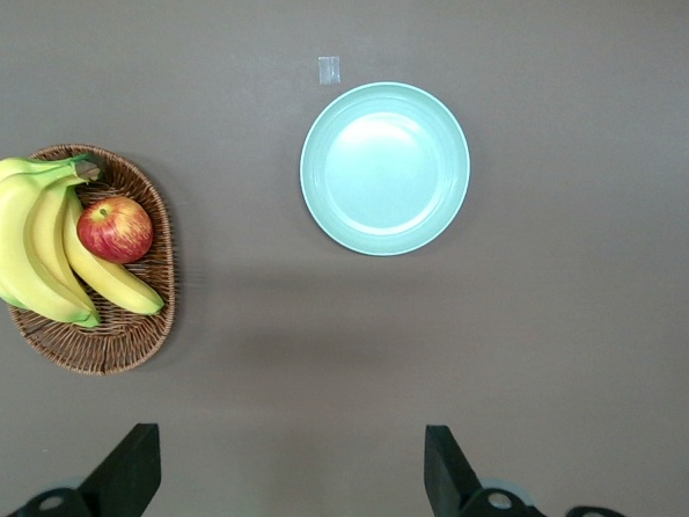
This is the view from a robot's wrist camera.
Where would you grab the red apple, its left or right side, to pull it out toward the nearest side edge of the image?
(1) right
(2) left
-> (2) left
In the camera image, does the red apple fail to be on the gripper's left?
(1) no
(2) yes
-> (1) no
